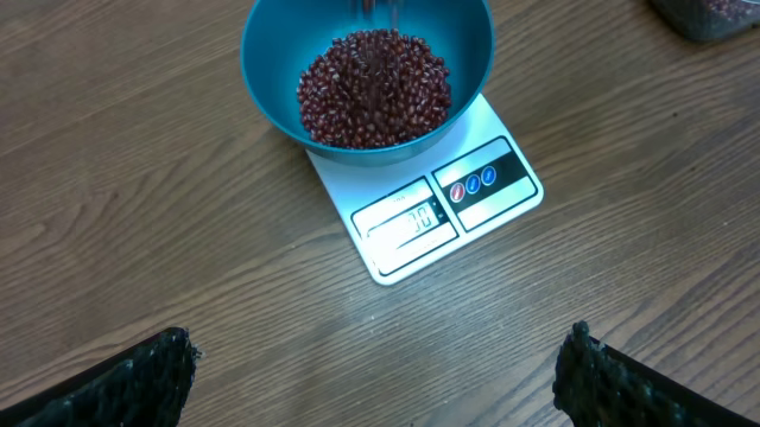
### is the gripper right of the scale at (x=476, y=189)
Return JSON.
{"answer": false}

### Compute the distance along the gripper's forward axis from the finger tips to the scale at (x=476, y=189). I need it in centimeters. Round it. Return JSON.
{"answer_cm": 21}

